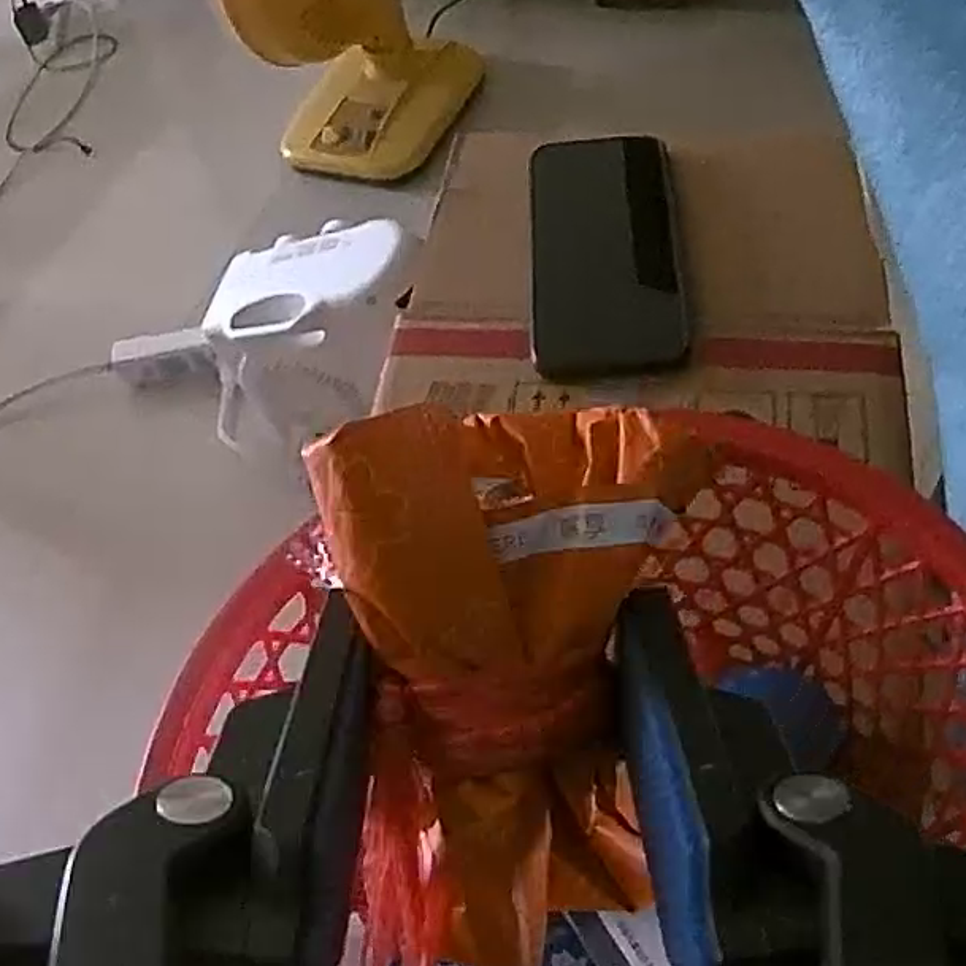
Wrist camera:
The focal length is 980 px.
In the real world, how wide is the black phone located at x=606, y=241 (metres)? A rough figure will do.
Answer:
0.07 m
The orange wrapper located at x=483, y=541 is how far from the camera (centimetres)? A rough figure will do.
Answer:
11 cm
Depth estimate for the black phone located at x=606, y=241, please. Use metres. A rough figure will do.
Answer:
0.46 m
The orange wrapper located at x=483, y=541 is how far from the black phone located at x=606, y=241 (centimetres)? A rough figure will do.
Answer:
37 cm
